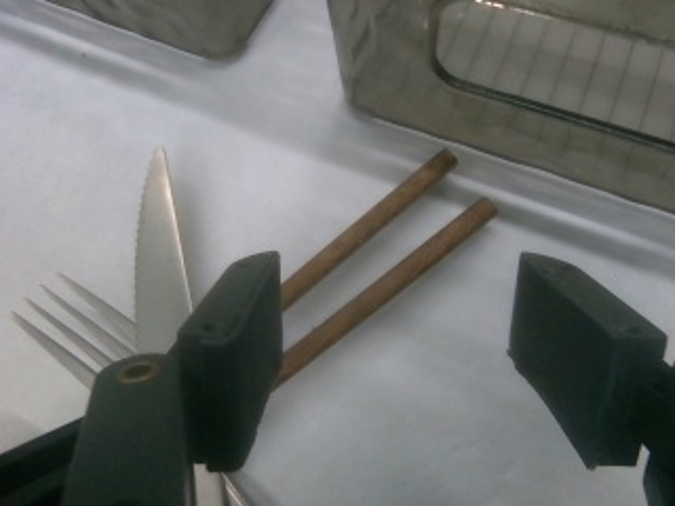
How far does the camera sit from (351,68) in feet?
0.479

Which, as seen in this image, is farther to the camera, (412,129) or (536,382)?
(412,129)

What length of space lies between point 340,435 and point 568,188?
0.354 ft

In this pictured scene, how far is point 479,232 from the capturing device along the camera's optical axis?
0.487 ft

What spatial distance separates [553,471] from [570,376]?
0.218ft

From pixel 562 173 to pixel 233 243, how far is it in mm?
111

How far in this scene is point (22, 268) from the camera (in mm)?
164

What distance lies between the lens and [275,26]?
7.25 inches

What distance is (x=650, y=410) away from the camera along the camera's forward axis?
66mm

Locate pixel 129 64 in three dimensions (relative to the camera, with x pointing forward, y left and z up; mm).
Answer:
(187, 83, 76)

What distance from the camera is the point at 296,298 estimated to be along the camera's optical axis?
14.7cm

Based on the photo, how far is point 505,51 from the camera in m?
0.113

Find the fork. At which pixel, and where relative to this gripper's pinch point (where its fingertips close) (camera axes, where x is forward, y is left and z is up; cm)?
[85,317], offset (4.4, 9.7, -1.5)

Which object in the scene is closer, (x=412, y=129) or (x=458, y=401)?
(x=458, y=401)

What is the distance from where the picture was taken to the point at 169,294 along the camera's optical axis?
14.2 cm

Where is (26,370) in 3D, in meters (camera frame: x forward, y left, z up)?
(0.152, 0.101, -0.038)

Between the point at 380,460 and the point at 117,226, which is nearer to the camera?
the point at 380,460

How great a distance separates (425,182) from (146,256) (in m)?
0.093
